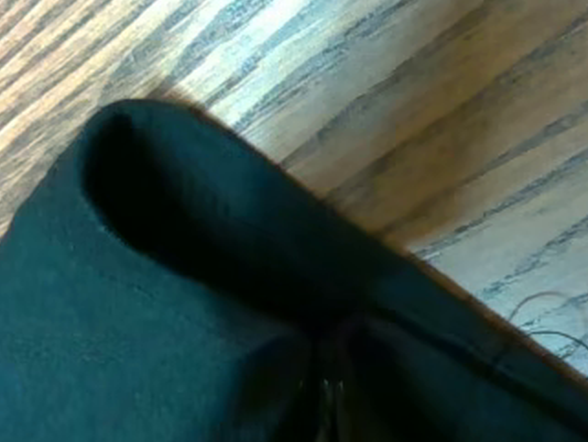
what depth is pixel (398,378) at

Roughly 11.6 centimetres

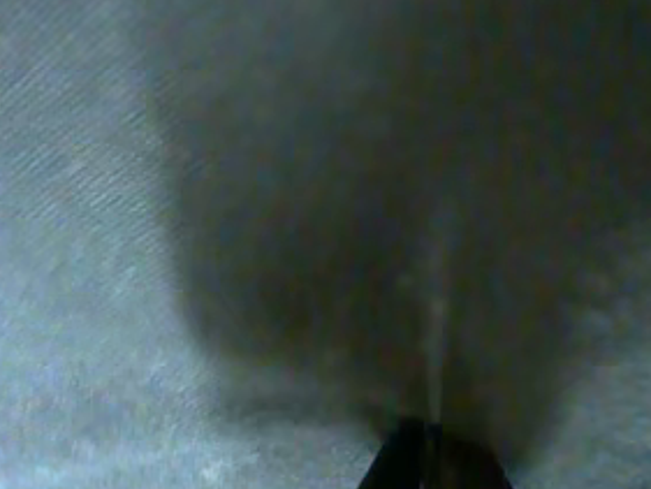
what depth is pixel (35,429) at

Roughly 11.3 centimetres

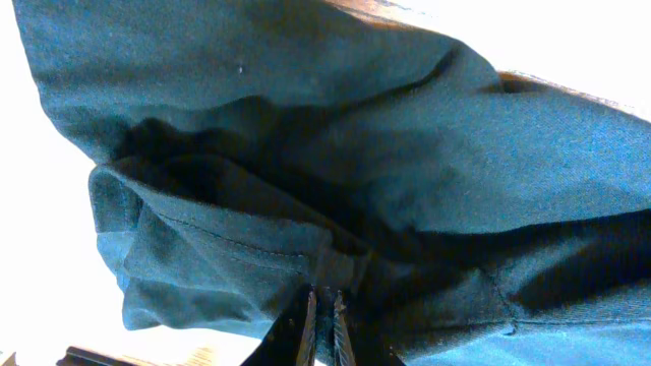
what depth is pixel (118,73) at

Roughly 13.3 centimetres

